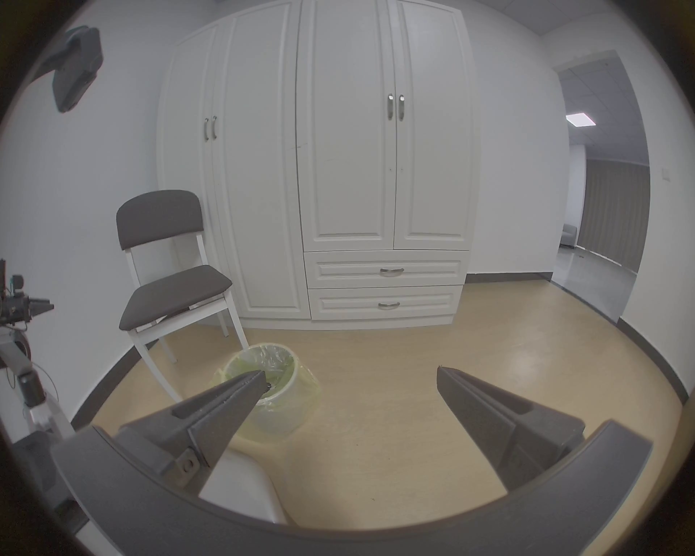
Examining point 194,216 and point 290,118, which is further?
point 194,216

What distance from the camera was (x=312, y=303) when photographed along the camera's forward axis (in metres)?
0.929

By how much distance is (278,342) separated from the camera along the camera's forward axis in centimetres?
92.2

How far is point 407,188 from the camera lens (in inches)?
27.99

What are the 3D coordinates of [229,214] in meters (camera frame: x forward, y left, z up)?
(0.743, 0.538, 0.292)

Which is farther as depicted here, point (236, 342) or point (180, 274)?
point (236, 342)

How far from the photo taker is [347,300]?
924 millimetres

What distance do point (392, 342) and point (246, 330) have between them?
0.826m

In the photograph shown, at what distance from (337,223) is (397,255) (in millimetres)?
303

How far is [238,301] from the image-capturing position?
0.930 metres

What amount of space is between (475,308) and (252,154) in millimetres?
1553

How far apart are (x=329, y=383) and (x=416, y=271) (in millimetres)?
626

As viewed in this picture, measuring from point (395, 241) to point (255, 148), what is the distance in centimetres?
72.2

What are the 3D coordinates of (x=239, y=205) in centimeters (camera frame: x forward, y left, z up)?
(73.1, 48.1, 32.3)

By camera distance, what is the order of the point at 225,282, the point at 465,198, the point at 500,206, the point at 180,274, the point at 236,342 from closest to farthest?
the point at 225,282, the point at 180,274, the point at 465,198, the point at 236,342, the point at 500,206

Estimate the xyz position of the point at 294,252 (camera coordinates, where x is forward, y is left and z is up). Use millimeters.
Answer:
(823, 236, 118)

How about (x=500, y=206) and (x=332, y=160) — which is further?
(x=500, y=206)

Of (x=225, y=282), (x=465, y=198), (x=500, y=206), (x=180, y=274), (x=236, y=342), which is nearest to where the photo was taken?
(x=225, y=282)

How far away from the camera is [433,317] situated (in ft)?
3.211

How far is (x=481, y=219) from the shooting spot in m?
1.271

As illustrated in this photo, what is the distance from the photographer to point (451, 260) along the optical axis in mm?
837

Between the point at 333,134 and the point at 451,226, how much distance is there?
63.9 cm

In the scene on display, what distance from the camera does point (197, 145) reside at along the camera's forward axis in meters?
0.600
